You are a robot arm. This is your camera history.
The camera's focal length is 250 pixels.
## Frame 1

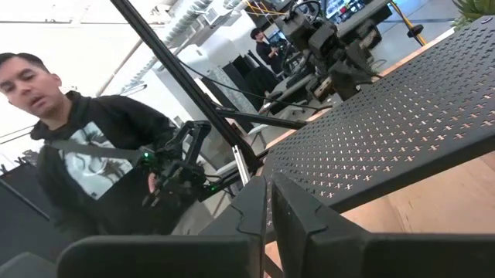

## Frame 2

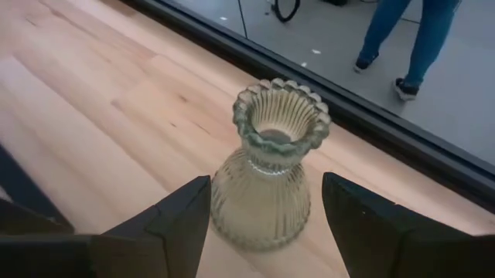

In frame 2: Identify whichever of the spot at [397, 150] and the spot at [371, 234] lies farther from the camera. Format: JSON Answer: {"answer": "spot at [397, 150]"}
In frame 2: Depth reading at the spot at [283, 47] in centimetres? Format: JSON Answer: {"answer_cm": 166.8}
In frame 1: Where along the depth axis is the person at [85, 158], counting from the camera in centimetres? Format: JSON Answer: {"answer_cm": 83.1}
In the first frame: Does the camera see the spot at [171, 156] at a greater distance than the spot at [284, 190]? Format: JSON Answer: {"answer": true}
